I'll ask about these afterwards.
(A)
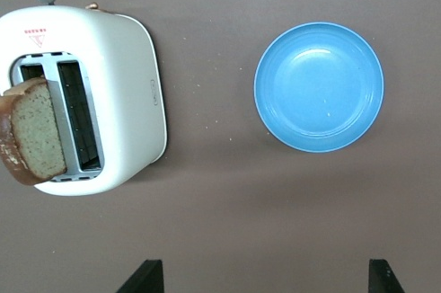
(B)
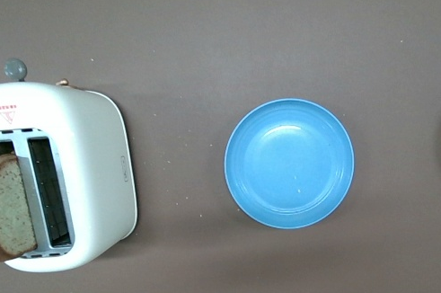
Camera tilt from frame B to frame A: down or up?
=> down
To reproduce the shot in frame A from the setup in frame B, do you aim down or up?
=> down
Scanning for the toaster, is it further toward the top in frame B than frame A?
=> no
